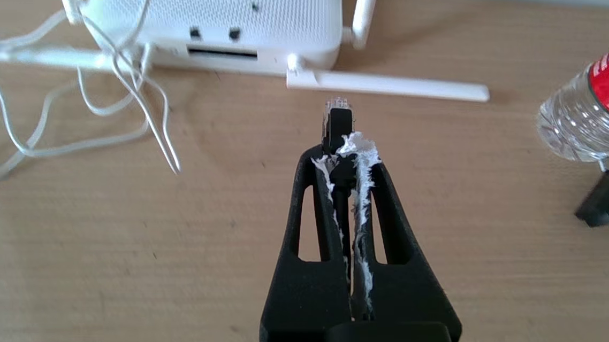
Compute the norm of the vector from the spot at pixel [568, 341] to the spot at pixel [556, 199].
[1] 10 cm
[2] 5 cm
[1] 10 cm
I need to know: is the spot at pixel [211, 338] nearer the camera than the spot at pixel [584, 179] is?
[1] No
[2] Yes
[2] Yes
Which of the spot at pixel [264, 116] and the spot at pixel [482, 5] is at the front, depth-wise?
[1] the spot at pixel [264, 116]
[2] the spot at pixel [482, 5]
[1] the spot at pixel [264, 116]
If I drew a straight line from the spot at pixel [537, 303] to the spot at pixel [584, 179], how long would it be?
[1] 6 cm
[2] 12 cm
[2] 12 cm
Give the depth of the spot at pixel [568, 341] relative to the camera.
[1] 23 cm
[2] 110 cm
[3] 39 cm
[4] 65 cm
[1] 23 cm
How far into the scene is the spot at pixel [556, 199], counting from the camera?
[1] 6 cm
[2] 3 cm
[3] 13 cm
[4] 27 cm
[4] 27 cm
